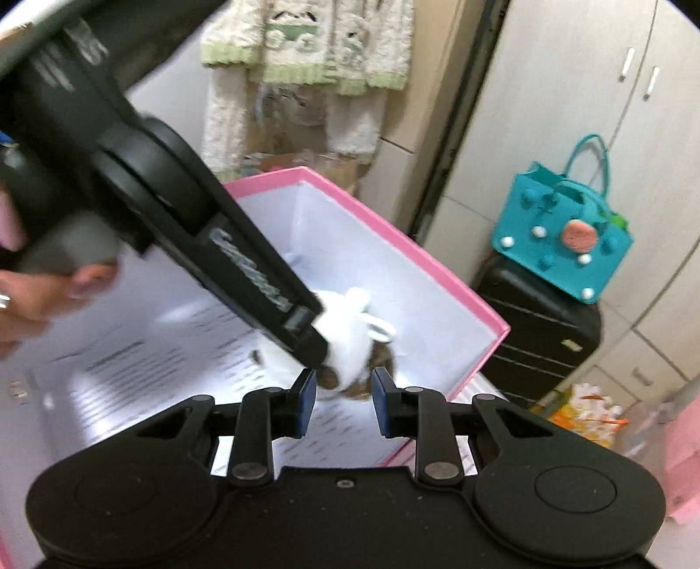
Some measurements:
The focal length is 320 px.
- nearest pick (the surface at 144,210, the surface at 357,286): surface at 144,210
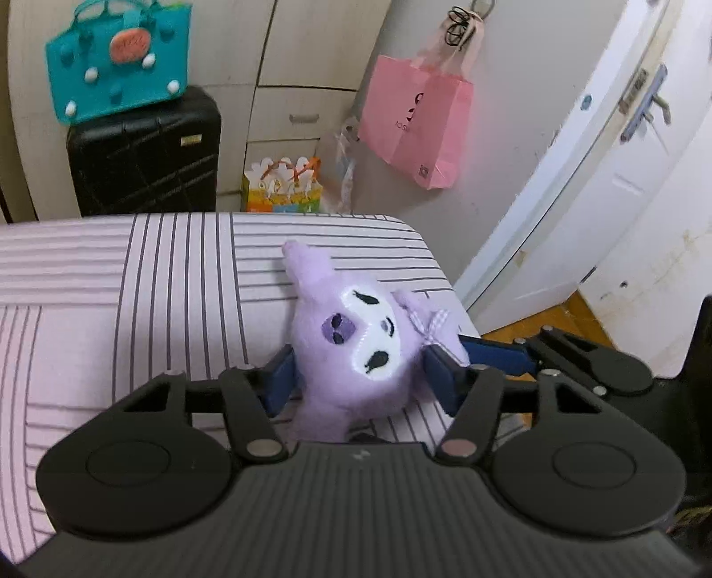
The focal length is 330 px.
- nearest pick (the surface at 425,130, the surface at 535,367): surface at 535,367
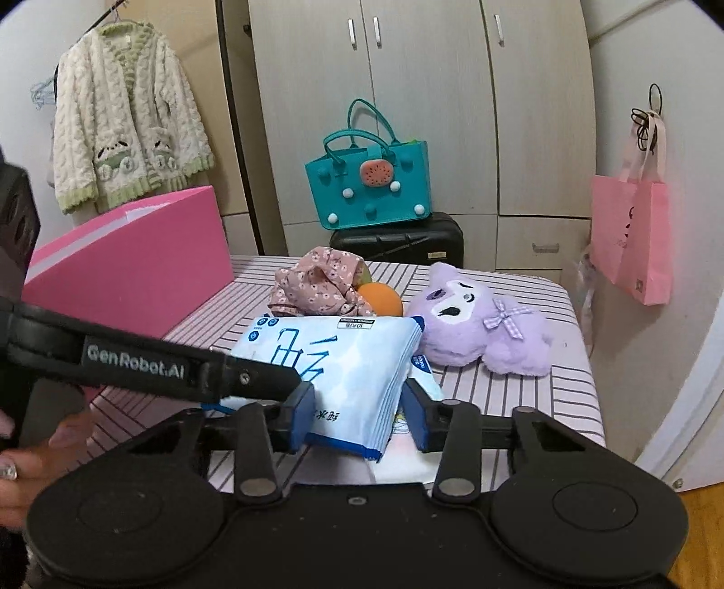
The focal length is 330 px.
- nearest pick (the surface at 197,79, the surface at 485,388): surface at 485,388
